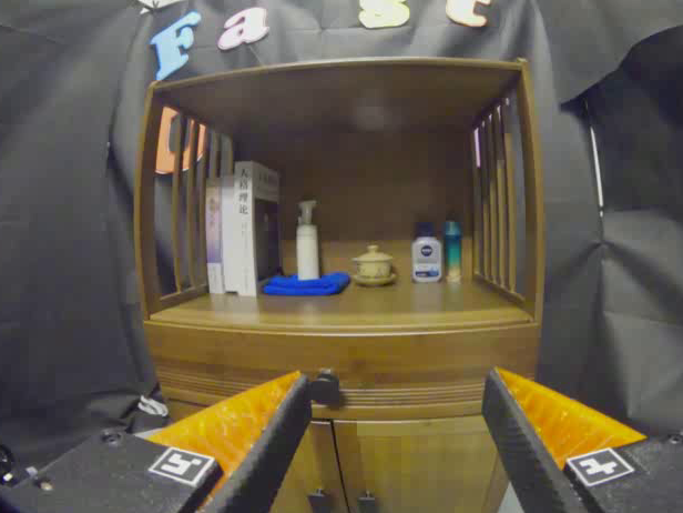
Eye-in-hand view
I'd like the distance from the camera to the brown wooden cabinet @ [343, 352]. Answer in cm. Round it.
around 42 cm
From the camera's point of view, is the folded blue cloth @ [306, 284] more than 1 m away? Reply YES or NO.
NO
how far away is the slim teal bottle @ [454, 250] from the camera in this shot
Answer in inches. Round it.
around 28 in
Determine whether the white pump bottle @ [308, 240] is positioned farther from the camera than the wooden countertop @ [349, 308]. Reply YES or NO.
YES
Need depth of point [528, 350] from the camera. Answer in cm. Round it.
around 38 cm
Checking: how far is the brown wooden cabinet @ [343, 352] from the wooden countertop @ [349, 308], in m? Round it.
around 0.12 m
